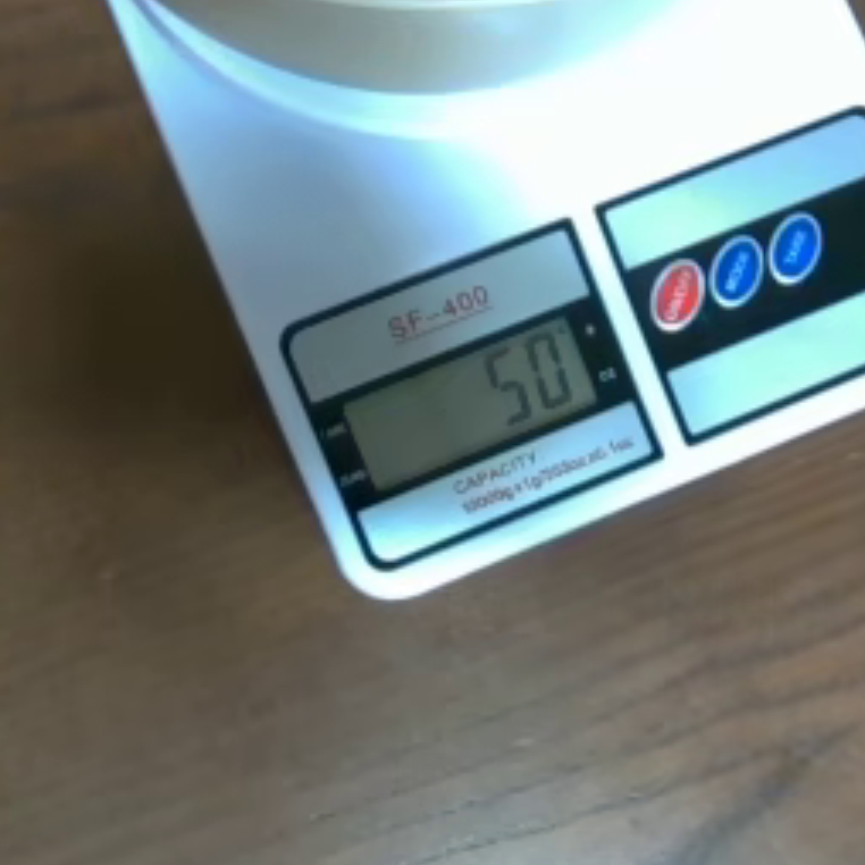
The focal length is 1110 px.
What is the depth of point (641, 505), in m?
0.251
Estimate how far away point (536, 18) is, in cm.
16.0
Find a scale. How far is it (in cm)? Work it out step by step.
Position in the image: (587, 270)
Edge pixels: (224, 289), (859, 31)
Apparent span = √((859 - 224)² + (289 - 31)²) = 685 px
Real span ≈ 15.0 cm
Depth = focal length × real span / apparent span = 1110 × 15.0 / 685 = 24.3 cm
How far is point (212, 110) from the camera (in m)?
0.232
